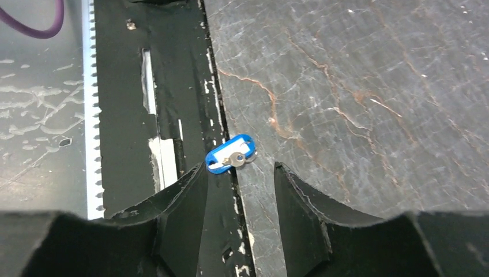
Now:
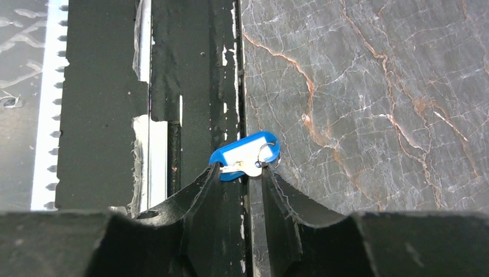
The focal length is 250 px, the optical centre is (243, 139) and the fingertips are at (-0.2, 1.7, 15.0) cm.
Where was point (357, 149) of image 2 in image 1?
[314, 136]
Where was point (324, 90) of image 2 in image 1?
[283, 98]
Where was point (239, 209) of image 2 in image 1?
[231, 192]
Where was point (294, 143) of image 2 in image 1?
[265, 140]
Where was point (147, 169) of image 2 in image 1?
[162, 173]
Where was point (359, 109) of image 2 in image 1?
[311, 107]
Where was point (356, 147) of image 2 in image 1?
[313, 135]
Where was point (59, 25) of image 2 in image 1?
[91, 86]
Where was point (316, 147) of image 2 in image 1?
[282, 140]
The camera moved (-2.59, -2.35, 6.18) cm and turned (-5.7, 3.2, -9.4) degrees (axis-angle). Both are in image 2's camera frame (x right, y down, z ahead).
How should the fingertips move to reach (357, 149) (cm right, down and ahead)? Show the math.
In image 1: (314, 136)
Lens distortion: small
Without the rotation = (314, 136) rotated by (5.7, -3.2, 9.4) degrees = (301, 122)
Parallax in x = 301 − 357 = -56 px
Pixels from centre = 301 − 243 = 58 px
Depth = (focal length × move right − pixels from centre × move ahead) / parallax = (250 × (-2.59) − 58 × 6.18) / (-56) = (-647.5 − 358.44) / (-56) = -1005.94 / (-56) = 18.0 cm
Right of the camera = (x − centre x) × depth / focal length = (357 − 243) × 18.0 / 250 = 8.2 cm
Down from the camera = (y − centre y) × depth / focal length = (149 − 139) × 18.0 / 250 = 0.7 cm
Offset = (right, down, depth) − fingertips = (8.2, 0.7, 18.0) − (-0.2, 1.7, 15.0) = (8.4, -1.0, 3.0) cm
Would the fingertips close on that exact spot? no
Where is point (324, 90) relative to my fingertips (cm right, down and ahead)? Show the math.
In image 1: (283, 98)
Lens distortion: small
Without the rotation = (283, 98) rotated by (5.7, -3.2, 9.4) degrees = (278, 79)
Parallax in x = 278 − 324 = -46 px
Pixels from centre = 278 − 243 = 35 px
Depth = (focal length × move right − pixels from centre × move ahead) / parallax = (250 × (-2.59) − 35 × 6.18) / (-46) = (-647.5 − 216.3) / (-46) = -863.8 / (-46) = 18.8 cm
Right of the camera = (x − centre x) × depth / focal length = (324 − 243) × 18.8 / 250 = 6.1 cm
Down from the camera = (y − centre y) × depth / focal length = (90 − 139) × 18.8 / 250 = -3.7 cm
Offset = (right, down, depth) − fingertips = (6.1, -3.7, 18.8) − (-0.2, 1.7, 15.0) = (6.3, -5.4, 3.8) cm
Would the fingertips close on that exact spot? no
